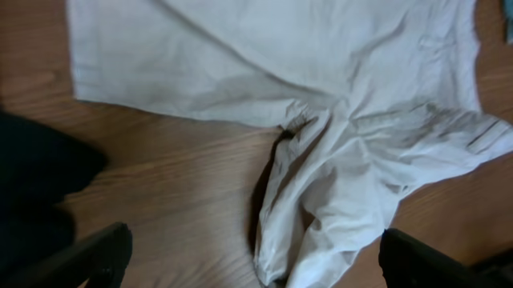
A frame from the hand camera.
Tell me the up/down offset of the pale beige garment at (345,70) relative to the end effector's line of sight in the wrist image. Measure in mm.
Around 5 millimetres up, I think.

How far forward must the end effector still travel before its fingertips draw level with the pale beige garment at (345,70) in mm?
Estimated 303 millimetres.

For the pale beige garment at (345,70), what's the left/right correction for the gripper in mm?
122 millimetres right, more or less.

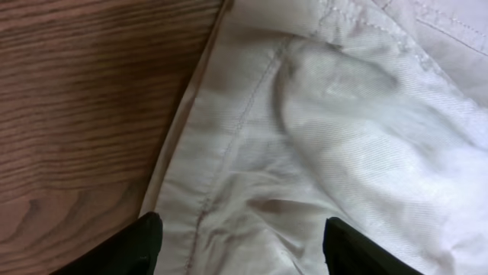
Tell me the up/down offset of the pale beige garment at (336,130) relative to the end effector's line of sight in the wrist image. Measure in mm.
Around 13 millimetres up, I think.

How far forward must the end effector still travel before its fingertips draw level with the pale beige garment at (336,130) in mm?
Estimated 61 millimetres.

For the pale beige garment at (336,130), what's the left/right correction for the gripper in mm?
54 millimetres right, more or less.

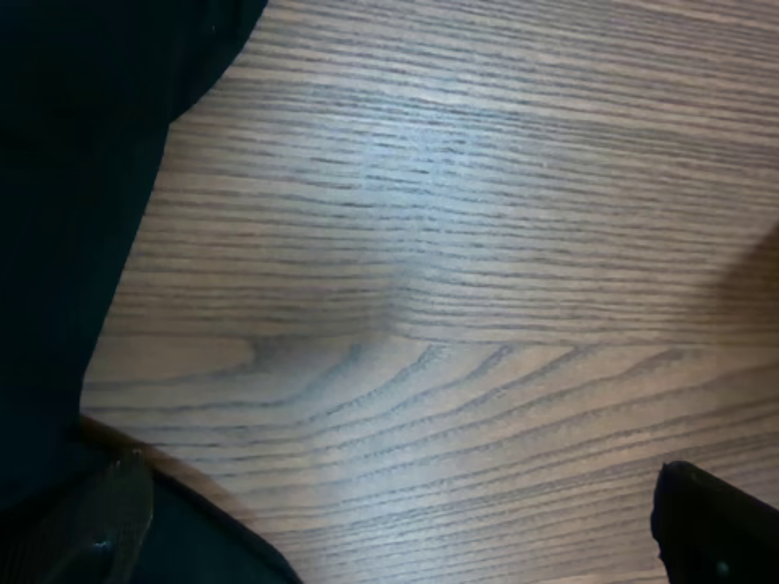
Tell me the up/down offset of the black garment at (38,88) relative to the end effector's line of sight in the wrist image. Measure in mm.
Around 59 millimetres up, I think.

How far forward must the end effector still travel before its fingertips draw level with the black garment at (38,88) in mm?
Estimated 88 millimetres.

For the black garment at (38,88), what's the left/right correction for the gripper in mm?
104 millimetres left, more or less.

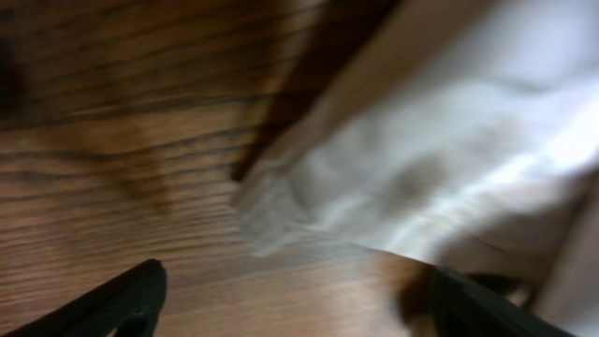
Tell me the up/down offset of the pale beige garment at (435,158) relative to the end effector's line of sight in the wrist image. Measure in mm.
Around 31 millimetres up, I think.

How far forward must the end effector still travel before its fingertips draw level with the pale beige garment at (435,158) in mm?
Estimated 21 millimetres.

For the pale beige garment at (435,158), what's the left/right correction for the gripper in mm?
45 millimetres right, more or less.

